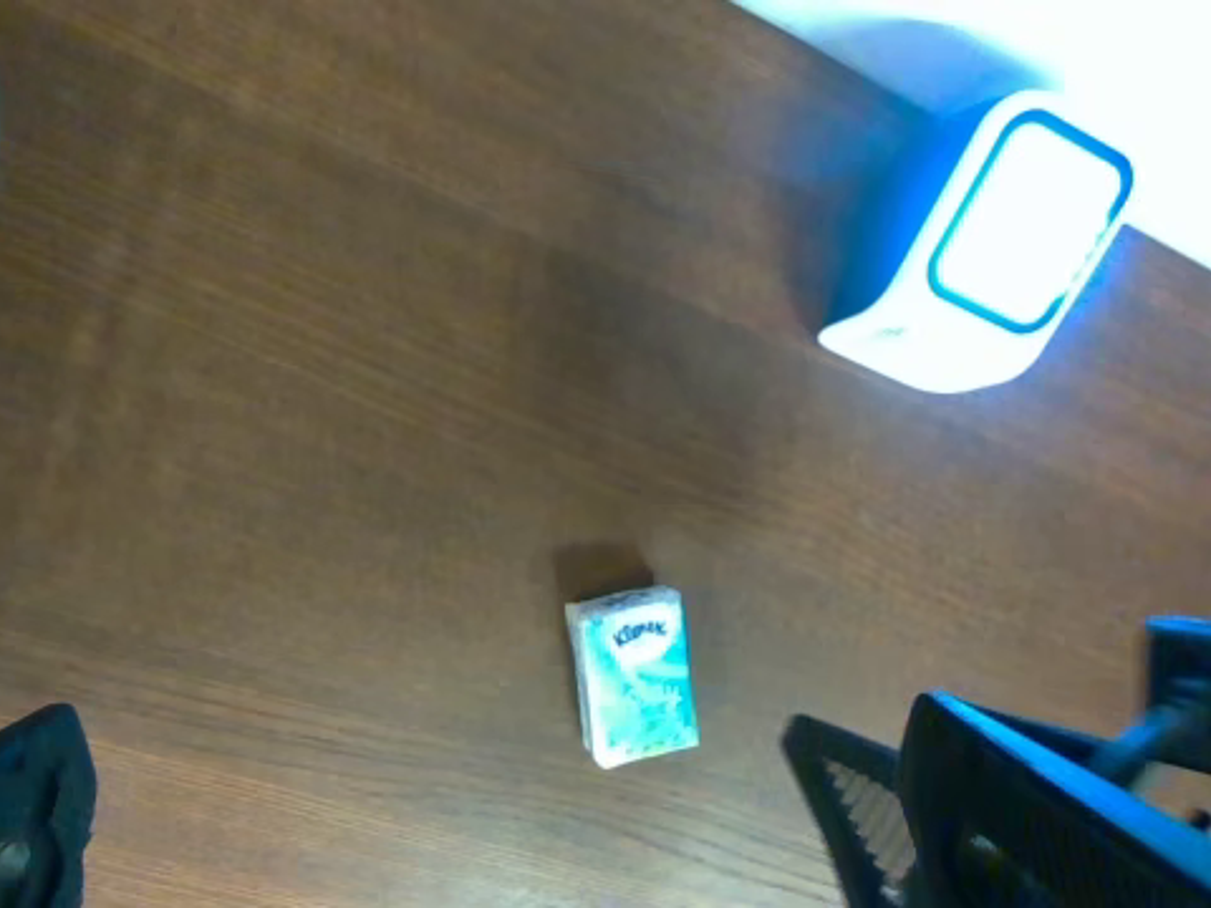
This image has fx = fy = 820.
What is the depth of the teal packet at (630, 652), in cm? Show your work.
Physical size ≈ 7.9 cm
Endpoints: (622, 594), (645, 759)
Size in the image = √((645 − 622)² + (759 − 594)²) = 167 px
Distance = focal length × physical size ÷ size in the image = 820 × 7.9 ÷ 167 = 38.8 cm
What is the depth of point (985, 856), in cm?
7.7
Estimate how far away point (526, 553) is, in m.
0.40
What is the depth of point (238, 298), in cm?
36.3
